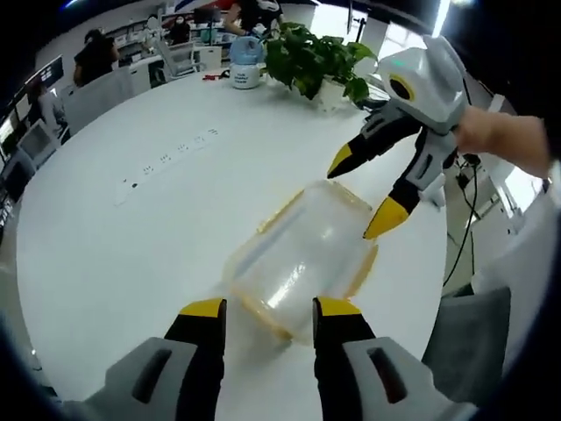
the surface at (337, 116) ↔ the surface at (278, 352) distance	24.6 inches
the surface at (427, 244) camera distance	11.4 inches
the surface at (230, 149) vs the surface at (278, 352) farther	The surface at (230, 149)
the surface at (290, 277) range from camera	8.8 inches
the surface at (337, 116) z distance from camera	20.7 inches
